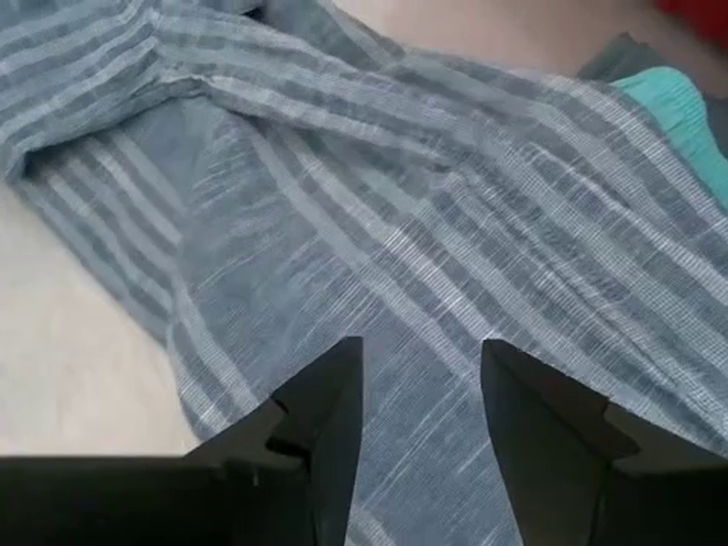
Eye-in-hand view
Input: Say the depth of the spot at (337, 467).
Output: I'd estimate 7.6 cm.
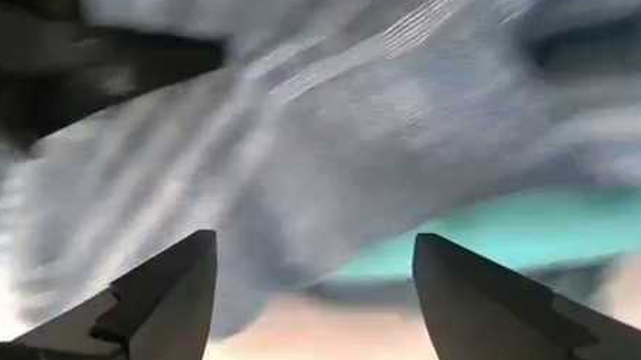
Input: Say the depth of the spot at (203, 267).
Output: I'd estimate 8.8 cm.
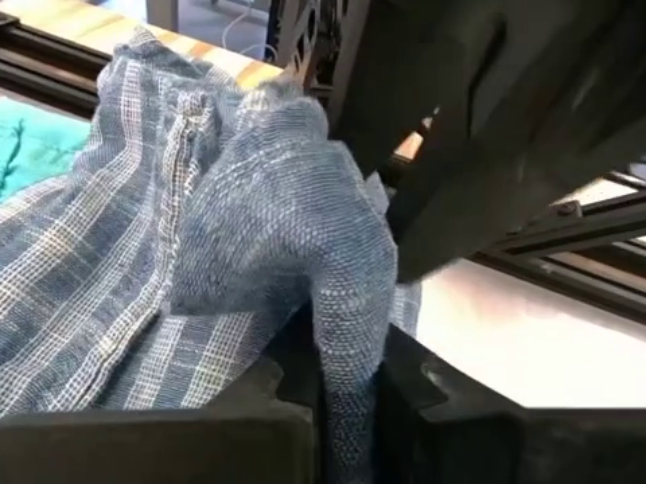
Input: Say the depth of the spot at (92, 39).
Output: I'd estimate 41.8 cm.
